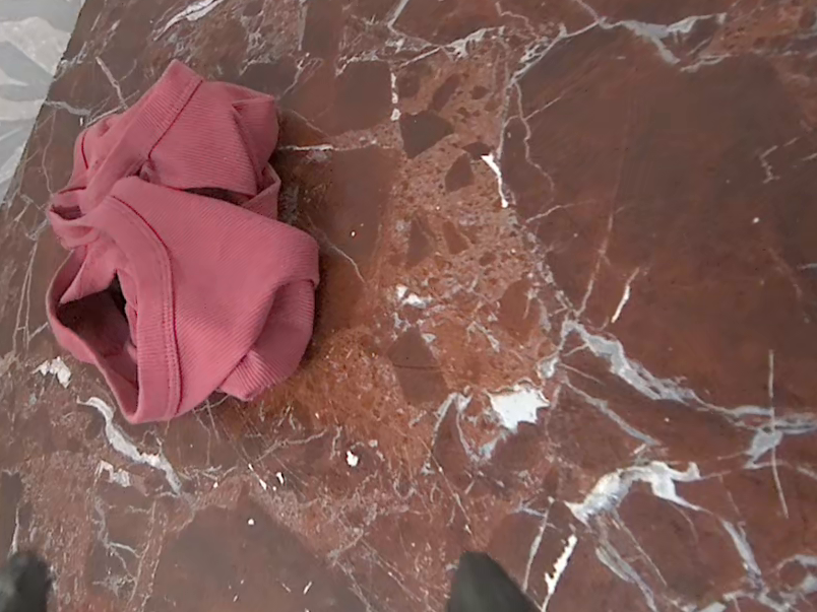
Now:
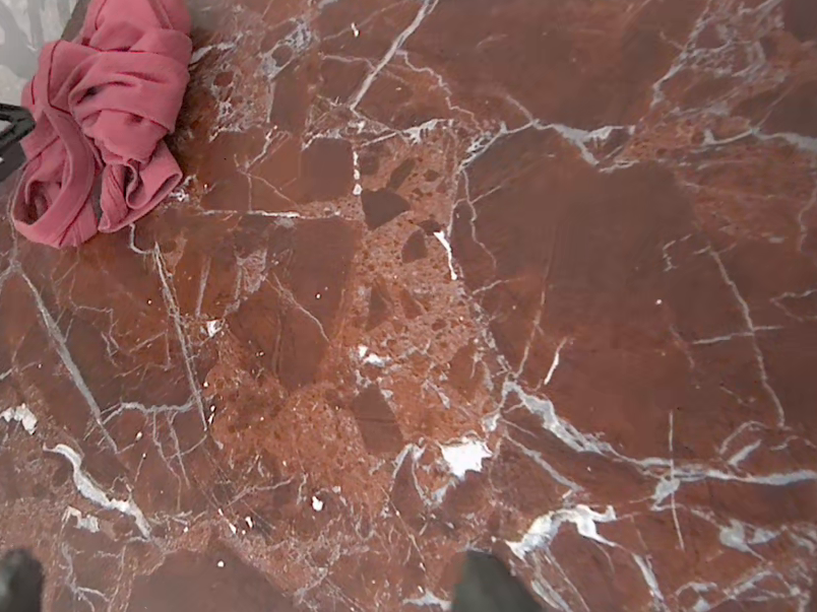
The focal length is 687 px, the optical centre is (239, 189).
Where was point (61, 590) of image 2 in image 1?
[94, 545]
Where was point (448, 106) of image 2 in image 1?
[498, 12]
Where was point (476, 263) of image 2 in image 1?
[530, 187]
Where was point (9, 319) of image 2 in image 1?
[45, 271]
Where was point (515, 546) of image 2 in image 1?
[577, 508]
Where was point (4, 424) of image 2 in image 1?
[40, 378]
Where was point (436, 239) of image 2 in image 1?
[484, 163]
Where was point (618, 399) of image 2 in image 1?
[703, 337]
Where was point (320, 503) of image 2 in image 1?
[355, 459]
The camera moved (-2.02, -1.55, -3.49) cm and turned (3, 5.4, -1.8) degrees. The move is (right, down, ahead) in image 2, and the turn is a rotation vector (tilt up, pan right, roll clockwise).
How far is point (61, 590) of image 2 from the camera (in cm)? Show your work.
In image 1: (94, 545)
Lens distortion: small, but non-square pixels can throw off triangulation
Depth ≈ 42.1 cm
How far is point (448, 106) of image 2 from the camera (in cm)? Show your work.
In image 1: (498, 12)
Lens distortion: small, but non-square pixels can throw off triangulation
Depth ≈ 38.1 cm
